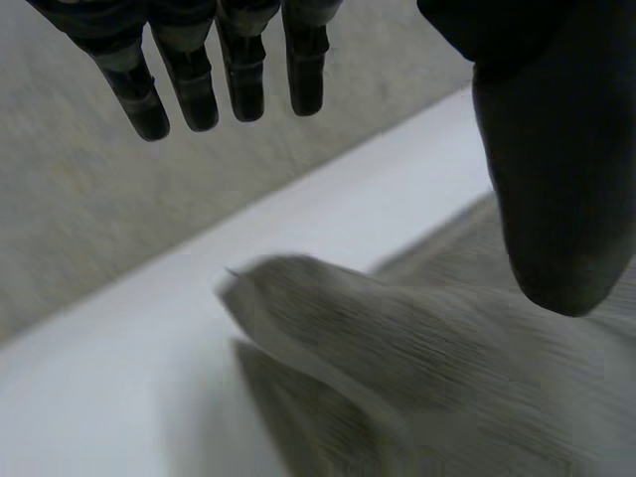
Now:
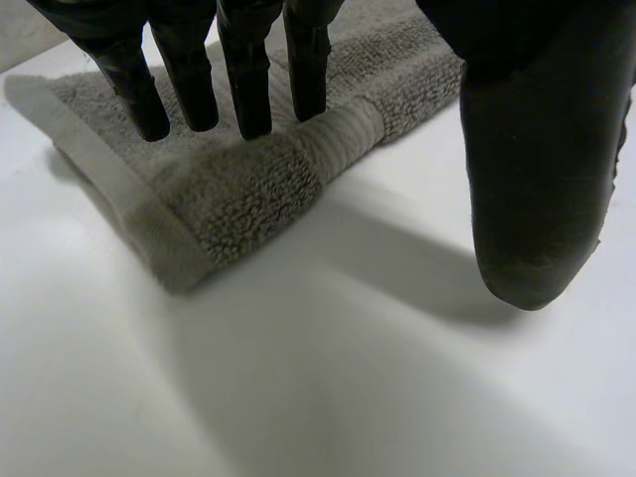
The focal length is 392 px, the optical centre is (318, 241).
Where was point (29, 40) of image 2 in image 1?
[230, 204]
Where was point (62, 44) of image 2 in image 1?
[254, 206]
